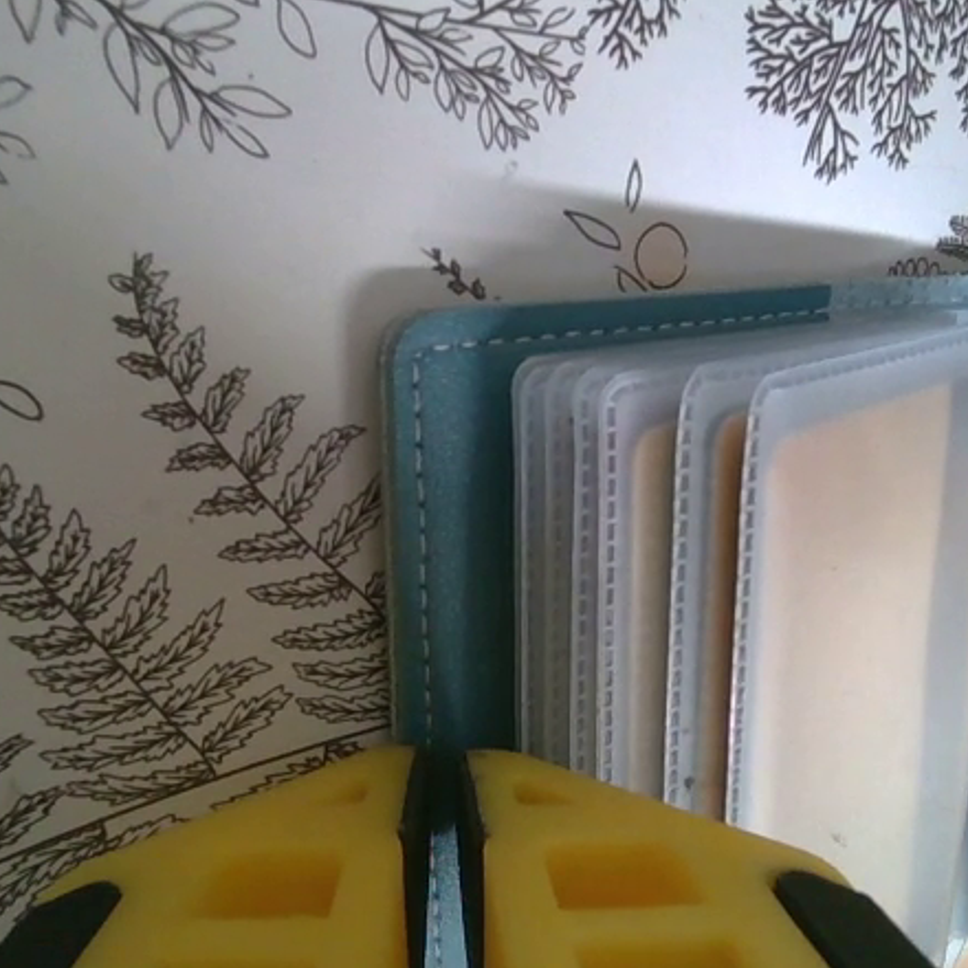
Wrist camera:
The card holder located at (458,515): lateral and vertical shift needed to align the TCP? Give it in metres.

Right 0.001 meters; up 0.030 meters.

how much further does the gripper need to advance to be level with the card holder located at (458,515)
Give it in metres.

0.008 meters.

